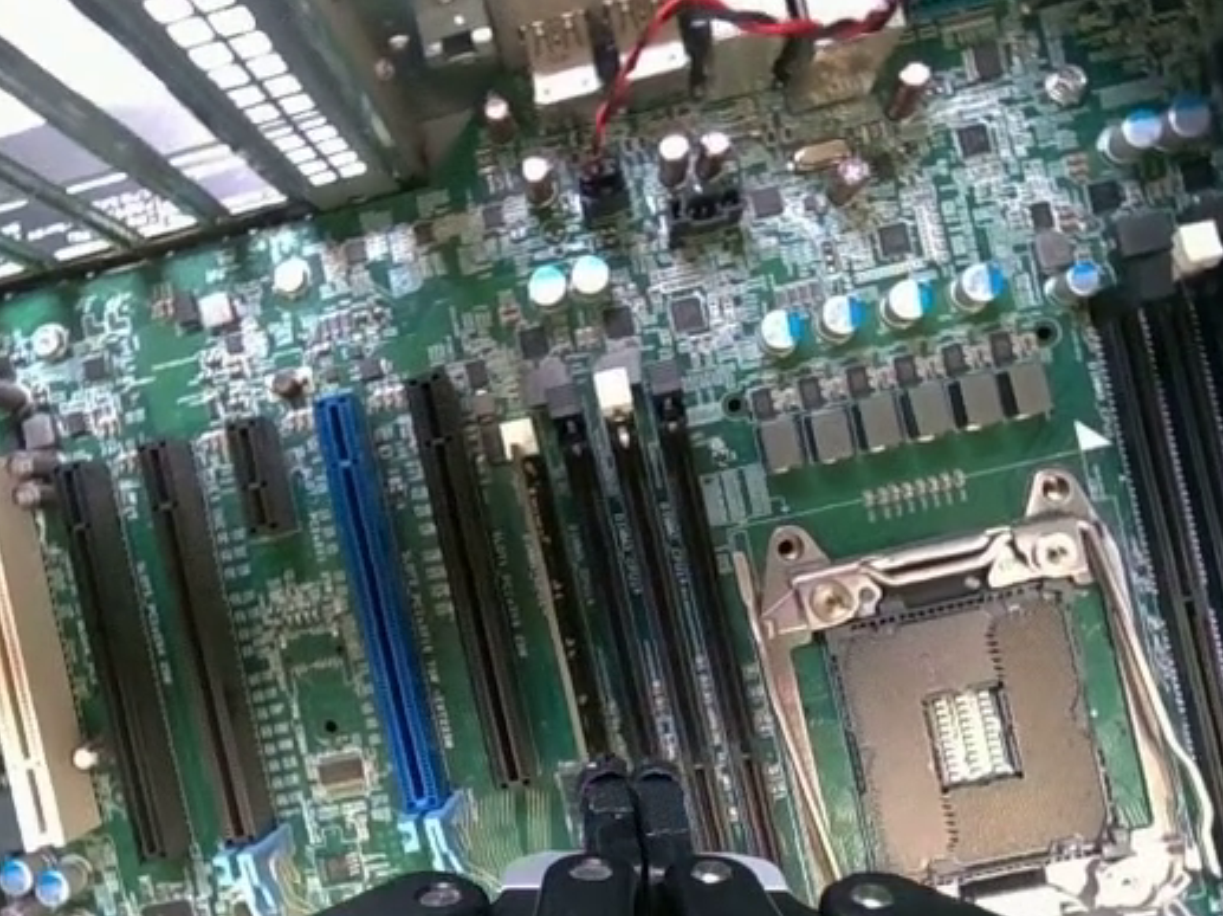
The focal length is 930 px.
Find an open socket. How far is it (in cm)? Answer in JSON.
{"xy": [975, 715], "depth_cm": 19.5}
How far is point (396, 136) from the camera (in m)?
0.19
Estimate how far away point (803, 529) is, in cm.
19.8
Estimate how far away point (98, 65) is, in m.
0.14
